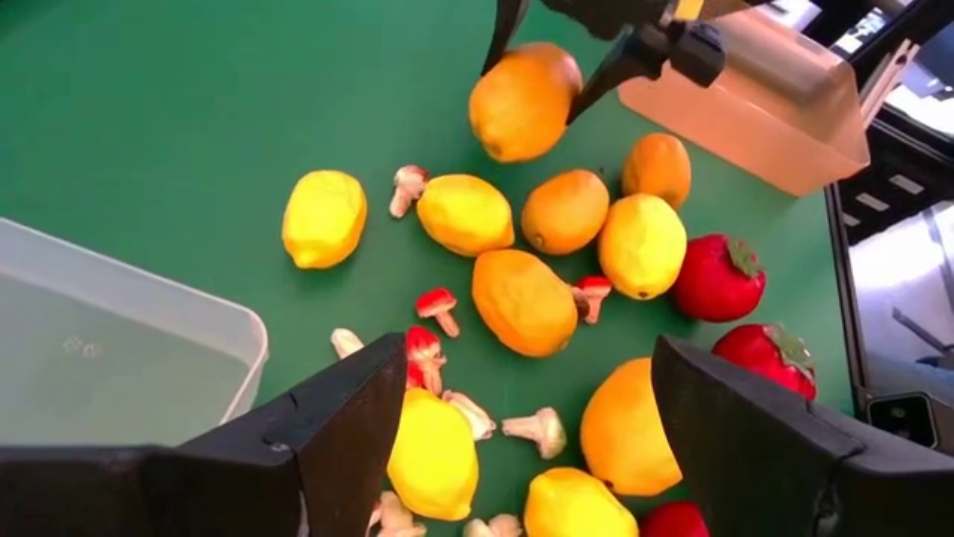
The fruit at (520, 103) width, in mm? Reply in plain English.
The width of the fruit at (520, 103) is 87 mm.
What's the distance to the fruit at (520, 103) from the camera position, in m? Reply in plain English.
From the viewpoint of this photo, the fruit at (520, 103) is 0.313 m away.
